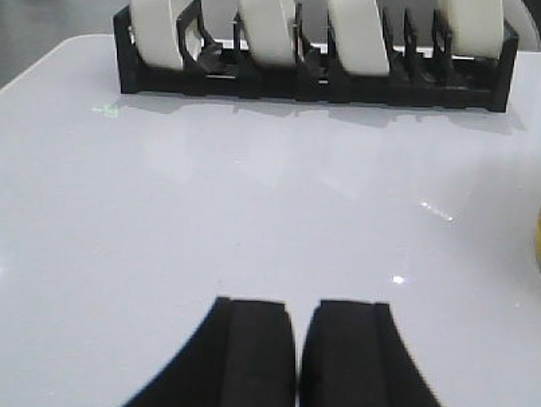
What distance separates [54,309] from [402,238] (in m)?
0.23

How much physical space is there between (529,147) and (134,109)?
383 millimetres

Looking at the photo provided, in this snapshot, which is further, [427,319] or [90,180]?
[90,180]

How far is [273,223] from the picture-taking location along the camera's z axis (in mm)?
480

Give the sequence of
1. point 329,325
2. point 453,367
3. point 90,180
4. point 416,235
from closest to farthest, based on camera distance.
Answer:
point 329,325
point 453,367
point 416,235
point 90,180

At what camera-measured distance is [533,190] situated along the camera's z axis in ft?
1.73

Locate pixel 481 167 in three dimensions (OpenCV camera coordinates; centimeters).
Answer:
(18.2, -3.1, 56.3)

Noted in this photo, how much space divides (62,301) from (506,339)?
260 millimetres

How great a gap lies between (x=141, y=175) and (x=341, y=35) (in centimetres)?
25.3

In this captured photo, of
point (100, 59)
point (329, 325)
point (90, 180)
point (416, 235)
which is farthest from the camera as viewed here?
point (100, 59)

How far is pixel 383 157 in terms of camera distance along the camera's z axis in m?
0.58

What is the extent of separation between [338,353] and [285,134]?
20.73 inches

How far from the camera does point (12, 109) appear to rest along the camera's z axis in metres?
0.66

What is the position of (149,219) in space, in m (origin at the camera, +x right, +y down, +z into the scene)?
(-0.087, 0.012, 0.482)

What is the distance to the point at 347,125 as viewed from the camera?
638mm

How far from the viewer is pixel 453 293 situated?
406 mm

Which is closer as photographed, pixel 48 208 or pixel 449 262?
pixel 449 262

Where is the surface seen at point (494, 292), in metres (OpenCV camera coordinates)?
(0.140, 0.055, 0.408)

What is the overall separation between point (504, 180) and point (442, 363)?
0.24 metres

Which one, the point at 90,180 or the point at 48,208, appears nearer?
the point at 48,208

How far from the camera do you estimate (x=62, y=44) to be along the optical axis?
0.85 m

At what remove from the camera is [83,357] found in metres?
0.36

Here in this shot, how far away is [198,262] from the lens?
435 mm
